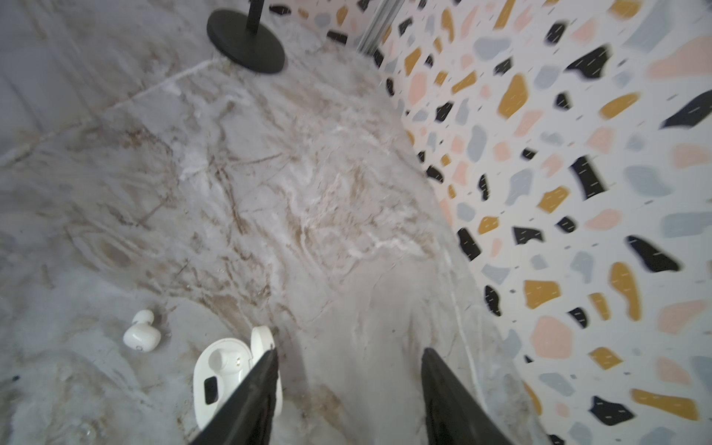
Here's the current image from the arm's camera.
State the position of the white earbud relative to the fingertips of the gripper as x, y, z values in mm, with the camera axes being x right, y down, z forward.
-144, 27, 80
